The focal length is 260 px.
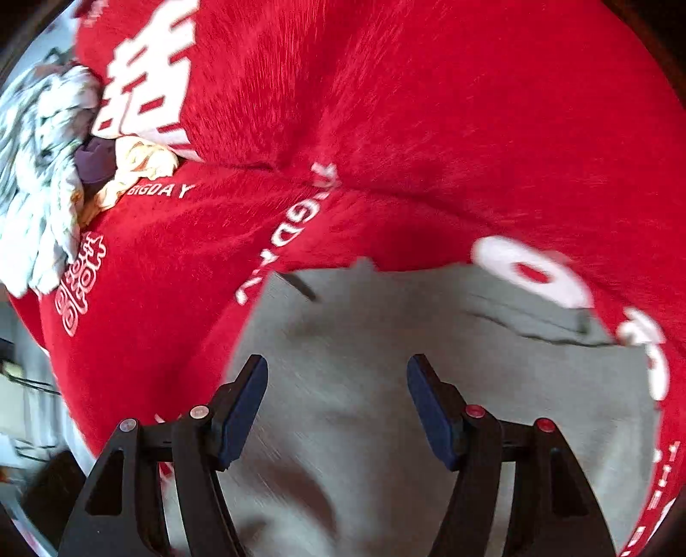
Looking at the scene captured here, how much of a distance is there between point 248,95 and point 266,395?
25.5cm

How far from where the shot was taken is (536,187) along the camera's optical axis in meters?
0.135

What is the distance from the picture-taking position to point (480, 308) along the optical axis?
181 millimetres

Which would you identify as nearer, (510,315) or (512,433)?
(512,433)

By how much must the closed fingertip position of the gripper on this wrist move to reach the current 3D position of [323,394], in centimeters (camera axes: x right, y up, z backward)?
(-1.0, -3.2, -4.1)

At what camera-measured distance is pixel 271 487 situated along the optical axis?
0.138 m

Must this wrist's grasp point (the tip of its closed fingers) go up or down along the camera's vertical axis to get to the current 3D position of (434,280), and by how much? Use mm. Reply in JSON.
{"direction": "up", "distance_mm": 46}

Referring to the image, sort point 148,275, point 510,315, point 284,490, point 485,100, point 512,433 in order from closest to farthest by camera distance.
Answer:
1. point 512,433
2. point 485,100
3. point 284,490
4. point 510,315
5. point 148,275

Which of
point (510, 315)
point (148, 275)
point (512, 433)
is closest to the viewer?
point (512, 433)

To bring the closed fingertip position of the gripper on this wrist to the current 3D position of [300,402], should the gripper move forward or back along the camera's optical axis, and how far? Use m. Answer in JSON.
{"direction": "forward", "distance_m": 0.041}

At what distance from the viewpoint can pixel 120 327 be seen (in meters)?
0.241

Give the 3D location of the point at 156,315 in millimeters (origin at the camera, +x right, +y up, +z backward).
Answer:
(-200, -26, -245)

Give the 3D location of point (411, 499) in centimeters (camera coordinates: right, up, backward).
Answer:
(4.9, -13.5, -12.8)

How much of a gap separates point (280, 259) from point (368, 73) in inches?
7.50

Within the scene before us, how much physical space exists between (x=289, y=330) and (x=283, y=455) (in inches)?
3.56

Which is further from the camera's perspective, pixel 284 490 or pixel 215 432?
pixel 284 490

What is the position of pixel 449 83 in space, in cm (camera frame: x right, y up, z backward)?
(7.1, 13.2, -11.5)

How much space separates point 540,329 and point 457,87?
0.619 feet

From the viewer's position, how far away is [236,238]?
27.1 cm

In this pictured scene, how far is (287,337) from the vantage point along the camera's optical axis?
0.614 feet

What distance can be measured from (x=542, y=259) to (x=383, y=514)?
25.7 cm

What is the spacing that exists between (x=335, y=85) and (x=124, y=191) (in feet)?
1.477

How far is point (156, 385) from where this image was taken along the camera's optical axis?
22.0 centimetres

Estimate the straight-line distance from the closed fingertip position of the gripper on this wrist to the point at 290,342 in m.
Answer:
0.066

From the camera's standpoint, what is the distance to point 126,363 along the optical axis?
8.93 inches

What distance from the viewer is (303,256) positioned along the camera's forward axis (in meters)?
0.253

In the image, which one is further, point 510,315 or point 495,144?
point 510,315
